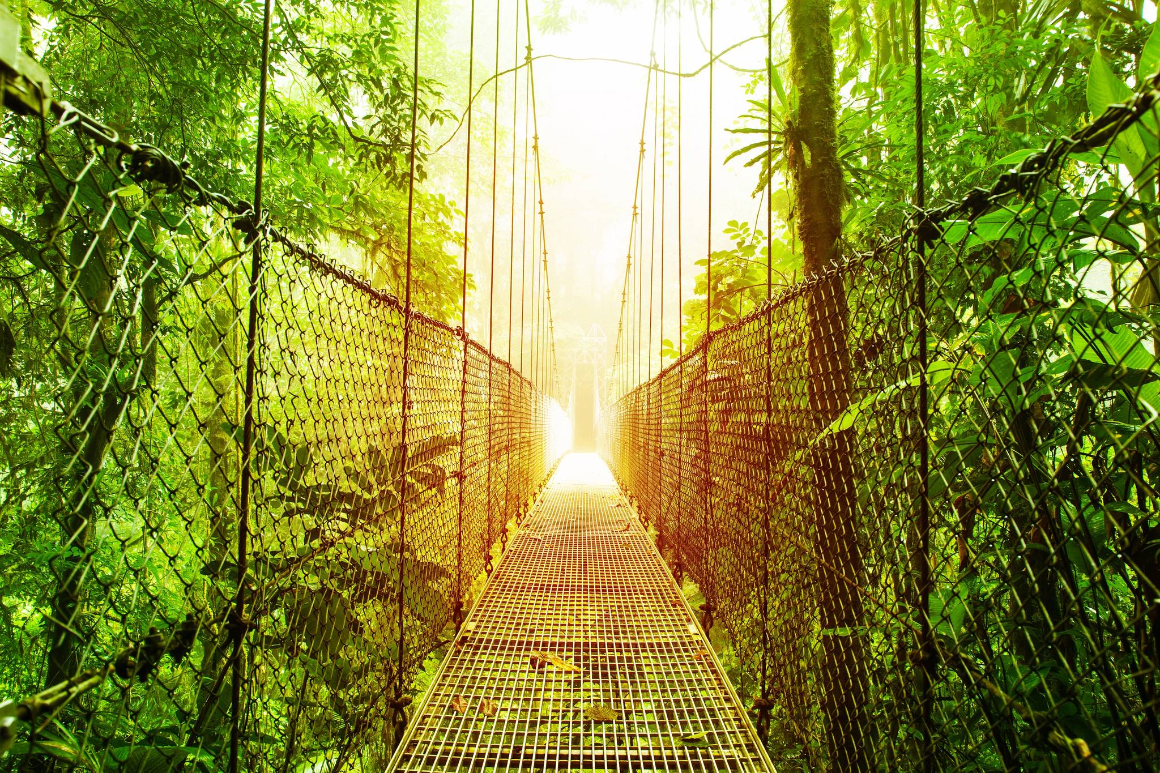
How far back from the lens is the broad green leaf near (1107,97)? 77.9 in
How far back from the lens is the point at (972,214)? 81.7 in
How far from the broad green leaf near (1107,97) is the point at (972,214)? 19.2 in
